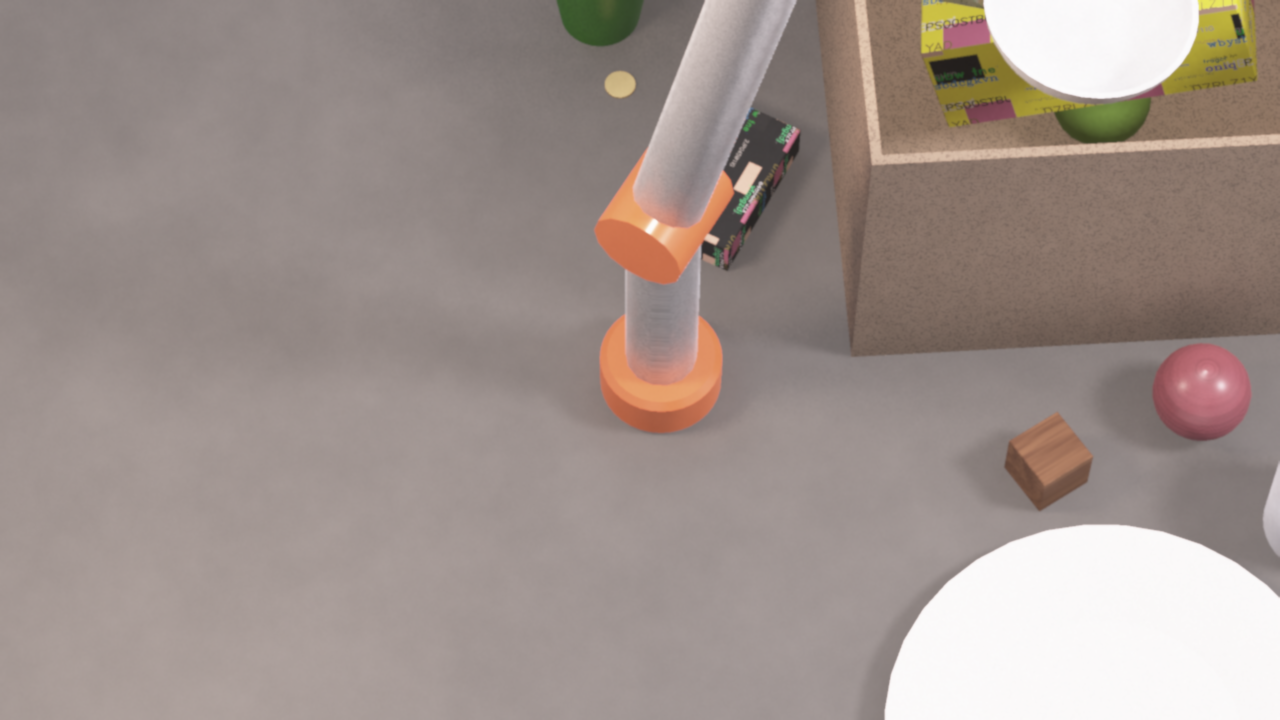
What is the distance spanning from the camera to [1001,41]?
7.514ft

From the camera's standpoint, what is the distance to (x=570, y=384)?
7.872 ft

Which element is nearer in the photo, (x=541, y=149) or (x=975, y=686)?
(x=975, y=686)

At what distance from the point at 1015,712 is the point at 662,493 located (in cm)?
24.2

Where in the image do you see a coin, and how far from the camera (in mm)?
(620, 84), 2495 mm

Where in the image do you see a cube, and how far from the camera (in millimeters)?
(1048, 461), 2338 millimeters

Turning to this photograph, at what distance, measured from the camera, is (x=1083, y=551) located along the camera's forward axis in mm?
2334

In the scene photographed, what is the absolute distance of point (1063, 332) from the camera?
2.399 metres

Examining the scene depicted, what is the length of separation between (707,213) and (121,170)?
0.434m

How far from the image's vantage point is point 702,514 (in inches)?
92.91

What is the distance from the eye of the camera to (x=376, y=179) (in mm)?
2465

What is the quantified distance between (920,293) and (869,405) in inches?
3.34

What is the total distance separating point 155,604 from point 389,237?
0.273 metres

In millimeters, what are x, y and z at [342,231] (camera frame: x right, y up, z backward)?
(-178, 77, -2447)

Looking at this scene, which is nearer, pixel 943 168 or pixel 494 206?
pixel 943 168

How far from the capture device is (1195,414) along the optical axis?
2.343 meters

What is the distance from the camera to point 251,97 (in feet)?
8.174

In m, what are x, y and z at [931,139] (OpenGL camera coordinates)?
(0.176, 0.133, -2.477)
